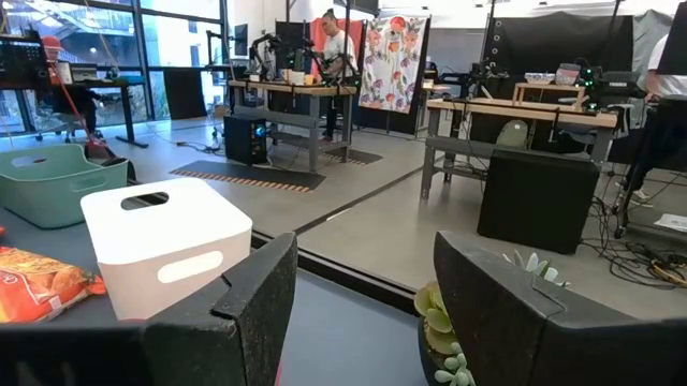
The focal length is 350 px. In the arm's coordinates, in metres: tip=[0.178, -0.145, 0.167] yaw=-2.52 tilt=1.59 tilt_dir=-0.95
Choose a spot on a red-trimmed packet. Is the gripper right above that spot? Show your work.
Red-trimmed packet: at (44, 284)
Spot straight below the gripper: below the picture
Gap right in the picture ≈ -0.292 m
Gap up in the picture ≈ 0.195 m
Picture right, in the arm's axes = (cos(yaw), sin(yaw)) = (cos(-2.52), sin(-2.52)) = (-0.813, -0.582)
Picture up, in the arm's axes = (-sin(yaw), cos(yaw)) = (0.582, -0.813)
Move = gap right × picture right + gap up × picture up = -0.292 × (-0.813, -0.582) + 0.195 × (0.582, -0.813) = (0.351, 0.011) m
Goal = tip + move = (0.178, -0.145) + (0.351, 0.011) = (0.529, -0.134) m
Distance to move = √(0.351² + 0.011²) = 0.351 m
Lined up (within 0.02 m)? 0.351 ≥ 0.02, so no
